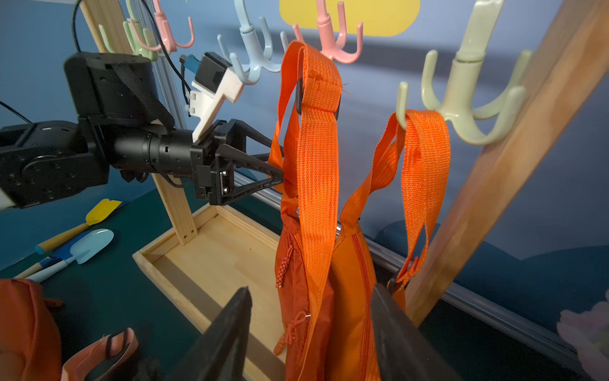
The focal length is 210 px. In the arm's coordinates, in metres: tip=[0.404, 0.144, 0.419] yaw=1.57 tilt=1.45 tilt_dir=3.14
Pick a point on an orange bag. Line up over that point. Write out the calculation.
Orange bag: at (349, 297)
Where the gripper would land: below the image
Offset right in the image ~ 0.093 m
Offset up in the image ~ 0.165 m
Image right, in the arm's axes = (cos(yaw), sin(yaw)) = (cos(1.57), sin(1.57)) = (0.001, 1.000)
Image up, in the arm's axes = (-sin(yaw), cos(yaw)) = (-1.000, 0.001)
Move = offset right * image right + offset up * image up = 0.093 * (0.001, 1.000) + 0.165 * (-1.000, 0.001) = (-0.165, 0.093) m
Goal = tip + move = (0.404, 0.144) + (-0.165, 0.093) = (0.239, 0.237) m
Distance to move = sqrt((-0.165)**2 + 0.093**2) = 0.189 m
Lined up to begin with (within 0.02 m)? 0.189 >= 0.02, so no
